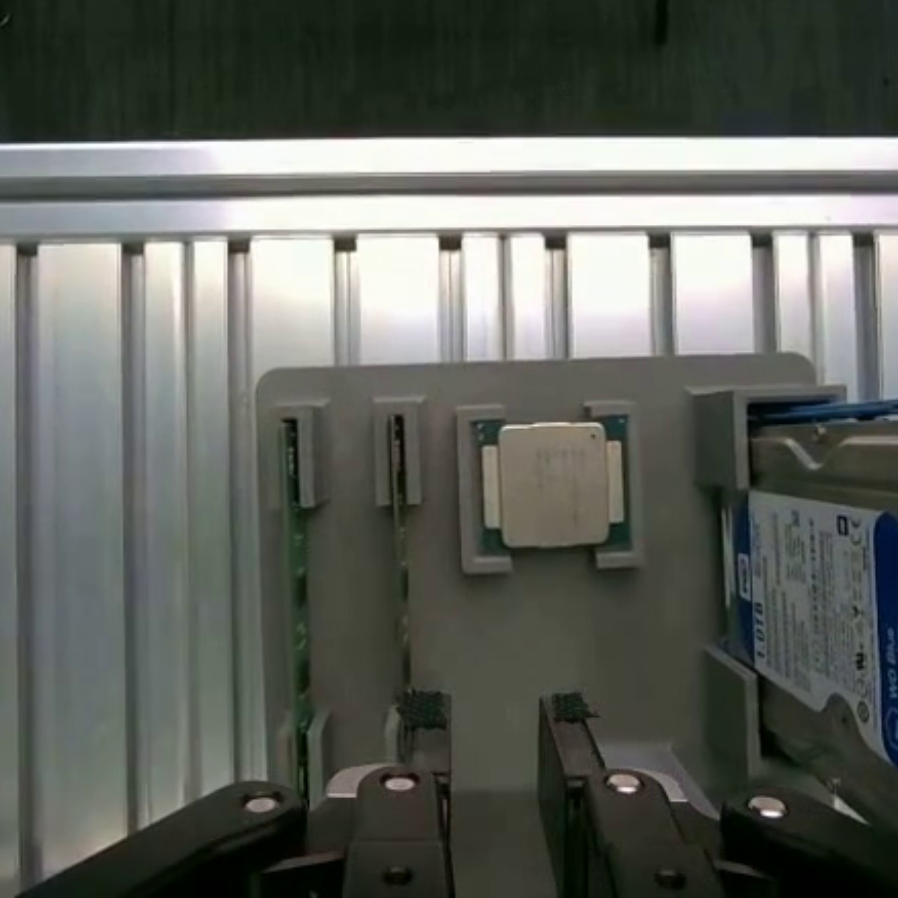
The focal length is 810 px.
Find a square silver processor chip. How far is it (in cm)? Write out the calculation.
Pixel: (550, 462)
Opposite edges: (553, 423), (553, 546)
Span in pixels = 546 - 423 = 123 px
Actual span ≈ 4.3 cm
Distance = focal length · actual span / span in pixels = 810 · 4.3 / 123 = 28.3 cm
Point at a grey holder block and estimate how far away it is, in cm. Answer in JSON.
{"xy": [718, 406], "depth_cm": 27.5}
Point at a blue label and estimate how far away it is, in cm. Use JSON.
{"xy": [888, 538], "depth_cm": 18.6}
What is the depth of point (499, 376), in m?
0.298
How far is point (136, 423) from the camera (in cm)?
30.3
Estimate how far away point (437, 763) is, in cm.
11.6
